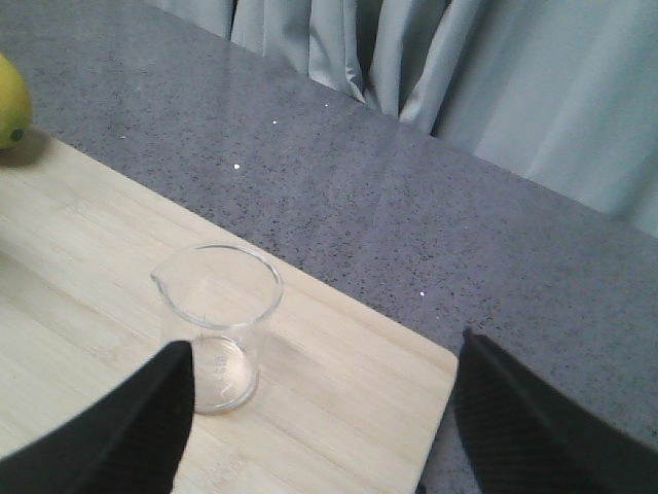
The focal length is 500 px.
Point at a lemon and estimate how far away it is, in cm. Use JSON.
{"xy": [13, 102], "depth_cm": 31.1}
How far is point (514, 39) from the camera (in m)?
0.520
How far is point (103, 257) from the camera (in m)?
0.285
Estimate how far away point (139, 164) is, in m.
0.395
